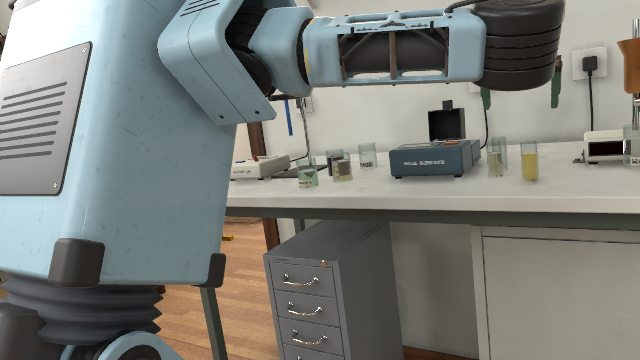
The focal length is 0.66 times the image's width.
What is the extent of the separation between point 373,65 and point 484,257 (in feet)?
2.036

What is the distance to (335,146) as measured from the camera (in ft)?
5.594

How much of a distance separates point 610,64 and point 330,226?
998 mm

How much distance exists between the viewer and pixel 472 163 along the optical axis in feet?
3.546

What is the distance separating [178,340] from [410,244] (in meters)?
1.301

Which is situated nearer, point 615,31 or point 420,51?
point 420,51

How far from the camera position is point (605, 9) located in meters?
1.179

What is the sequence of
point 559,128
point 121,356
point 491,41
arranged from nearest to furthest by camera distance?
point 491,41, point 121,356, point 559,128

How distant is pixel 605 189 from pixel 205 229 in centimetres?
68.4

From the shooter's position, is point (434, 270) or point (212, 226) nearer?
point (212, 226)

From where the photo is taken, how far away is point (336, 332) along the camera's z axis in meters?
1.296

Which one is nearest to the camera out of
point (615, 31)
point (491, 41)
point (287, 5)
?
point (491, 41)

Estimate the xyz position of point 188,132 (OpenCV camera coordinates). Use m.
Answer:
(-0.185, -0.067, 0.604)

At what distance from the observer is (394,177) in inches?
43.56

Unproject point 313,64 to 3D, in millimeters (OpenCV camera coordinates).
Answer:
(-8, -142, 527)

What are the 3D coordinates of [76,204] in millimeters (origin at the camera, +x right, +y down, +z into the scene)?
(-277, 28, 487)

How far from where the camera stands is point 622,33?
1.172m

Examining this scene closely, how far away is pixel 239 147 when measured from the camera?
492.3 centimetres

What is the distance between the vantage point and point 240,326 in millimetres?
2205

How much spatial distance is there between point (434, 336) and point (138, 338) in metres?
1.368

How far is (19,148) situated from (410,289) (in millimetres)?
1420

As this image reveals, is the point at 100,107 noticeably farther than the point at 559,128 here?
No

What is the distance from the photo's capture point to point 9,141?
23.39 inches
